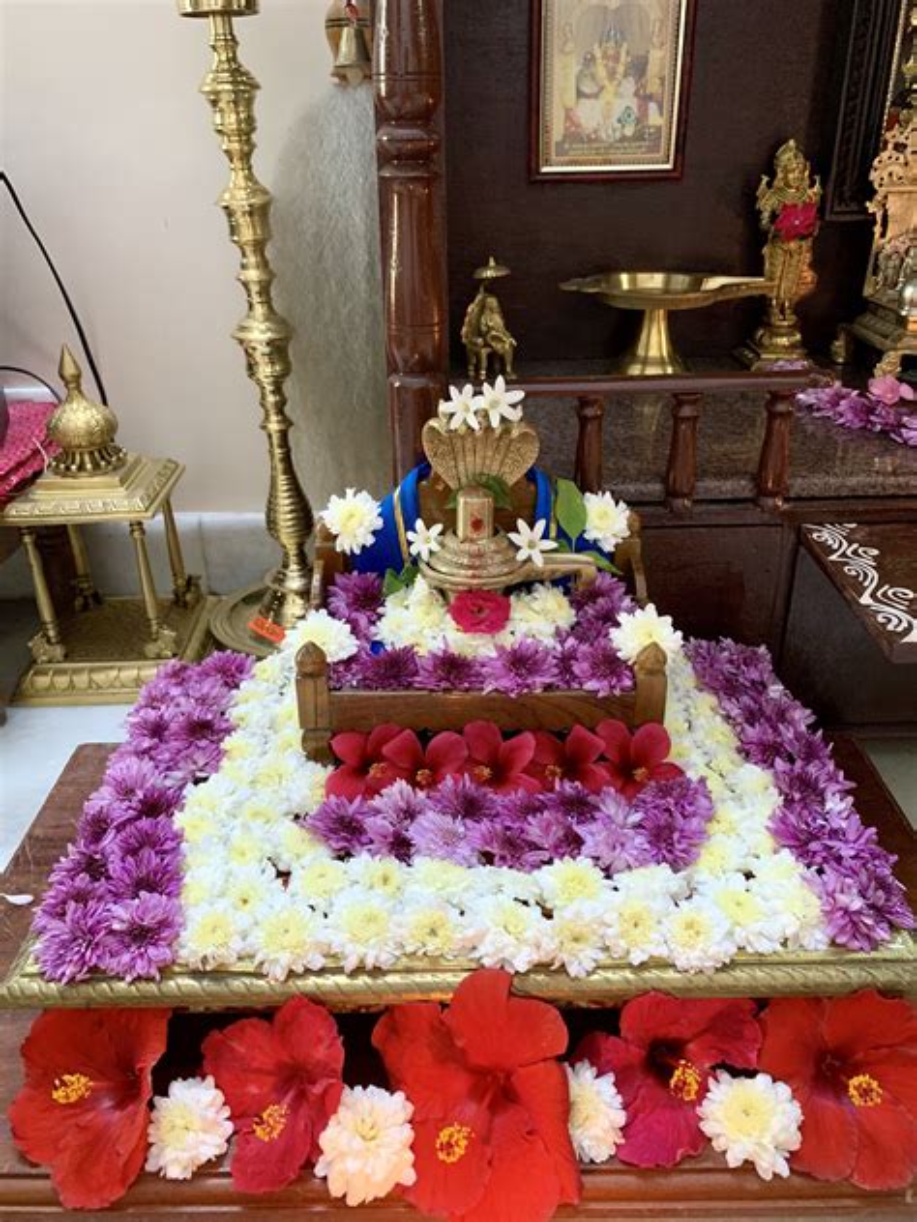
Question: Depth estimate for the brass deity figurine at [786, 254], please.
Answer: approximately 1362 millimetres

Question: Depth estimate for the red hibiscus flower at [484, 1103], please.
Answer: approximately 884 millimetres

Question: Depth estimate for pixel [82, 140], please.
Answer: approximately 1356 millimetres

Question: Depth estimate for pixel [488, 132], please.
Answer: approximately 1353 millimetres

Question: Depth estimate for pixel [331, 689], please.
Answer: approximately 989 millimetres

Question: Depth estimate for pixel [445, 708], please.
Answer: approximately 986 millimetres

